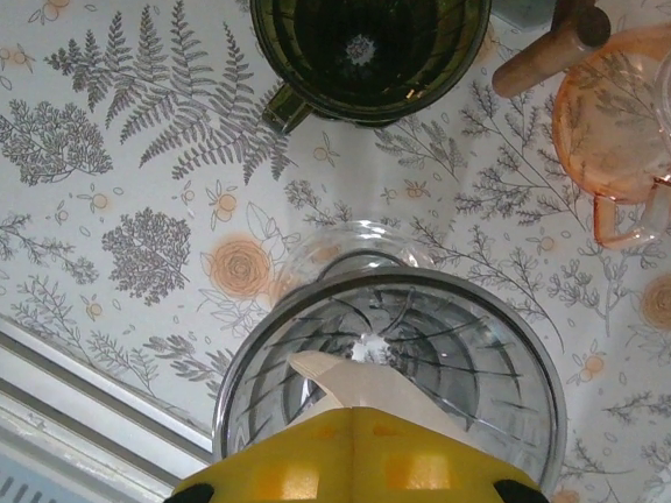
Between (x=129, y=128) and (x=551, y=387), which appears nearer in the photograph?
(x=551, y=387)

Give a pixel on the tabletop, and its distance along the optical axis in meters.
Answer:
(122, 153), 0.288 meters

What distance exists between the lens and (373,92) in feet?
0.80

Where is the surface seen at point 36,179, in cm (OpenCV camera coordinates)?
(-18.9, -4.5, 29.0)

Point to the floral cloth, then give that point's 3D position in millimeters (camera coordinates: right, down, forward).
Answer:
(111,211), at (-144, -26, 294)

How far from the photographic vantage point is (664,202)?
222 mm

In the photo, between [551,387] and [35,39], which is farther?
[35,39]

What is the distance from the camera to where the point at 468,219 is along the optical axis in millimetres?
295

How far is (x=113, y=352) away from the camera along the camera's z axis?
30.8cm

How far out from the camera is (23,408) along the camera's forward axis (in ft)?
1.03

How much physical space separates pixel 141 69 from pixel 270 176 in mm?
101

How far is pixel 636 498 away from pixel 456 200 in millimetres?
263

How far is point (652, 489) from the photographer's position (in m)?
0.33

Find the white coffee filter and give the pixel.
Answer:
(360, 385)

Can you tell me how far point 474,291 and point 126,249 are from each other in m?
0.24

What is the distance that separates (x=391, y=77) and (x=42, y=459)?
13.62 inches

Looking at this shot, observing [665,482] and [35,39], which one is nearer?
[35,39]

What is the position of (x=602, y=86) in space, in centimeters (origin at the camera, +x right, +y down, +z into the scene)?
(16.8, -10.4, 28.1)

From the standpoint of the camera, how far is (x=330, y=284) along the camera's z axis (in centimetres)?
12.8

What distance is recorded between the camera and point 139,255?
0.977 ft

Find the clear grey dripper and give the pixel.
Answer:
(482, 328)
